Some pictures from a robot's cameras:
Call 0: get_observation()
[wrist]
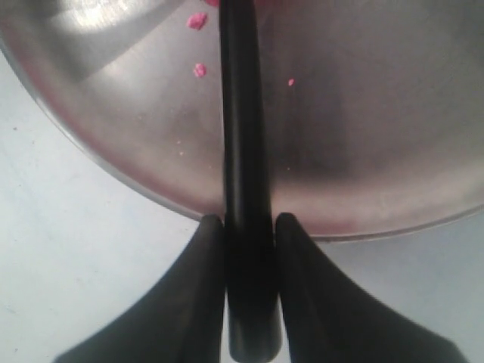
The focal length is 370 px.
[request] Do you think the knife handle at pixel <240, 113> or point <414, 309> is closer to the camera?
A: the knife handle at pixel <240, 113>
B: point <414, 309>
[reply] A
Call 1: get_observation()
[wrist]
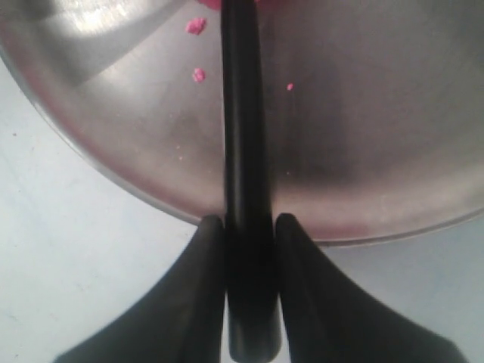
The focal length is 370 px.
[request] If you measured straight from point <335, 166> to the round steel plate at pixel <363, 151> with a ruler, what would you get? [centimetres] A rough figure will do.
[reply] 1 centimeter
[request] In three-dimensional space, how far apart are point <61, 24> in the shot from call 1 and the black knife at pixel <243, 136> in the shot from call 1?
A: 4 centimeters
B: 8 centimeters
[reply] B
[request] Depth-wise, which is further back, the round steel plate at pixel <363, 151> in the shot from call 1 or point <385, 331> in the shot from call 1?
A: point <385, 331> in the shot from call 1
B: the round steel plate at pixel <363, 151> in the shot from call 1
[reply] B
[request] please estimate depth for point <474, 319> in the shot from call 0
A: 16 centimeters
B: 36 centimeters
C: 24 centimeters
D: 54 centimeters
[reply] A
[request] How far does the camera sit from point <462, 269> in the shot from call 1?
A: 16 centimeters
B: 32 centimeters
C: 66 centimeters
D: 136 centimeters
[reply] A
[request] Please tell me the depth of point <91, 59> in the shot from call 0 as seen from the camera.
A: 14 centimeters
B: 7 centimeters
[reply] A
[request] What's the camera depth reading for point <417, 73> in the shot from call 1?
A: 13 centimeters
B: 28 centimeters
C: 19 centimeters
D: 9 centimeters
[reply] A
